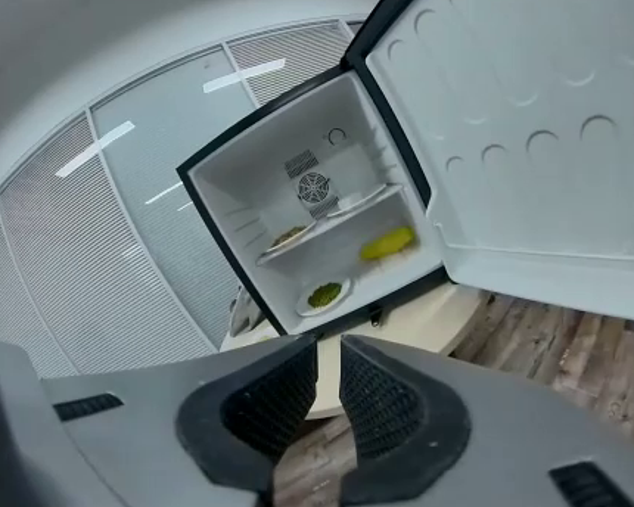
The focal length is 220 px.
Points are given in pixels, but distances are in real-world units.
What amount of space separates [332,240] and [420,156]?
1.222 ft

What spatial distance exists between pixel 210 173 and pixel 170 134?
124.2cm

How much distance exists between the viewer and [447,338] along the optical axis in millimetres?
320

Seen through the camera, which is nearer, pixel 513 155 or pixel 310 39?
pixel 513 155

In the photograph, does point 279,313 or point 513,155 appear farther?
point 279,313

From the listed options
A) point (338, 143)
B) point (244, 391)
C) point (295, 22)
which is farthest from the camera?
point (295, 22)

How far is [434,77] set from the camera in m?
0.20

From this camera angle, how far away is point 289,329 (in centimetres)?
49.2

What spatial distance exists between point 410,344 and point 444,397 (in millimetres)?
343

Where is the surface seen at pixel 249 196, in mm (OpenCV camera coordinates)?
(-187, -155, 592)

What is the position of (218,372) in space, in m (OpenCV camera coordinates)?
(-0.034, 0.042, 0.072)

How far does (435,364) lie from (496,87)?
263mm

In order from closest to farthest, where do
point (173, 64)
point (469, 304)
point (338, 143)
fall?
point (469, 304), point (338, 143), point (173, 64)

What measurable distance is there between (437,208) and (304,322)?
0.37 metres

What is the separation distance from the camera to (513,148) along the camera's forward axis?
176mm

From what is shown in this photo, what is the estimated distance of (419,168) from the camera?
307 mm

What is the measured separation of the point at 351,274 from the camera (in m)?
0.58

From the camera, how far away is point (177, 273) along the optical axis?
1.31m

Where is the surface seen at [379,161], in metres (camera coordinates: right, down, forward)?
(0.144, -0.211, 0.473)

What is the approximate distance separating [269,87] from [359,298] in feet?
5.48

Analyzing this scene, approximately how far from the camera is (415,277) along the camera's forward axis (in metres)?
0.43

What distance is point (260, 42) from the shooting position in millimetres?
1289

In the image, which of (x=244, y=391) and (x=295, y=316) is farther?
(x=295, y=316)
